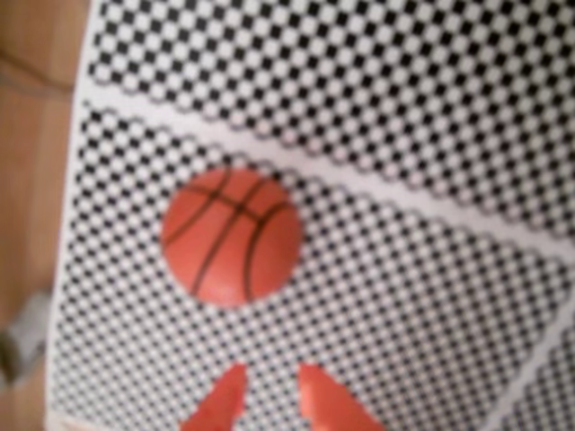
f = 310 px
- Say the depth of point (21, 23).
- 25.6 inches
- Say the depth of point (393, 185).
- 6.2 inches
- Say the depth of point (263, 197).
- 4.6 inches
